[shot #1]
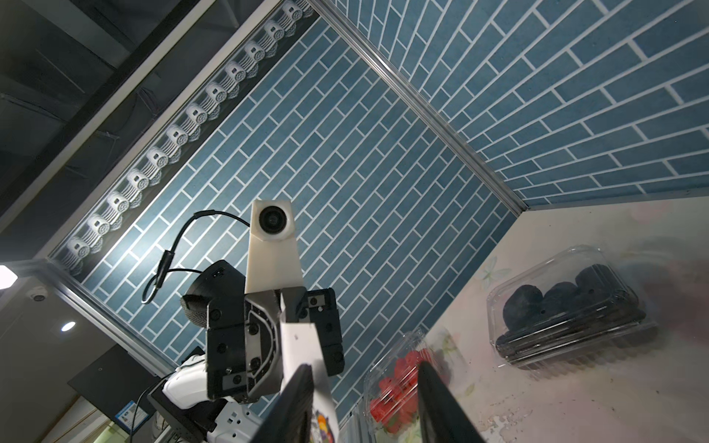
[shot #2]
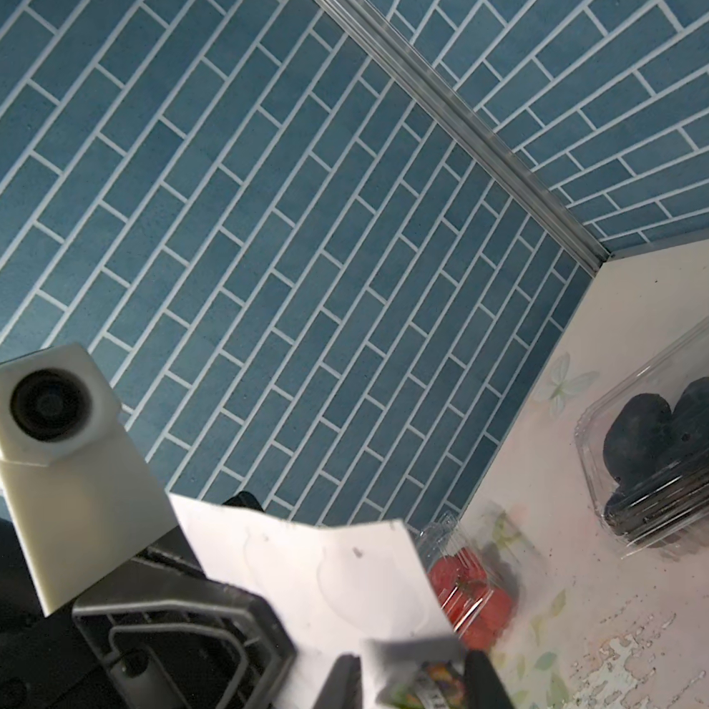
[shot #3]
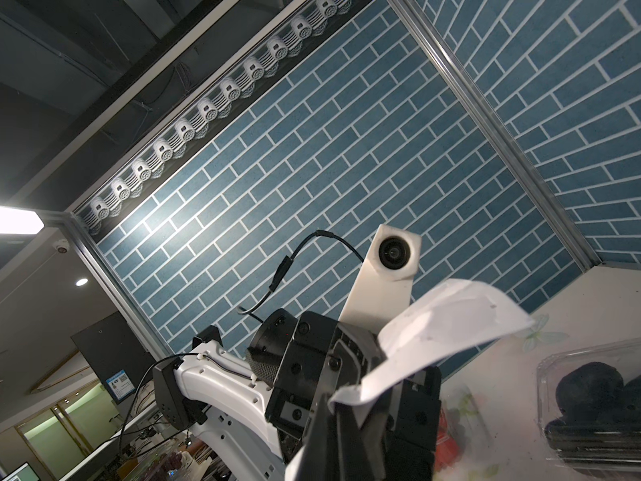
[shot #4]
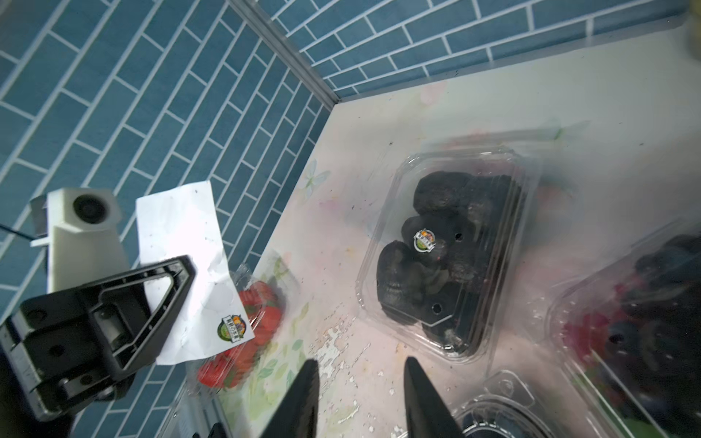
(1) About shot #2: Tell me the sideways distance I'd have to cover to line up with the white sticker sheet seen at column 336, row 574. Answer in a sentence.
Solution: The lateral offset of the white sticker sheet seen at column 336, row 574 from the gripper fingertips is 1.2 cm to the left.
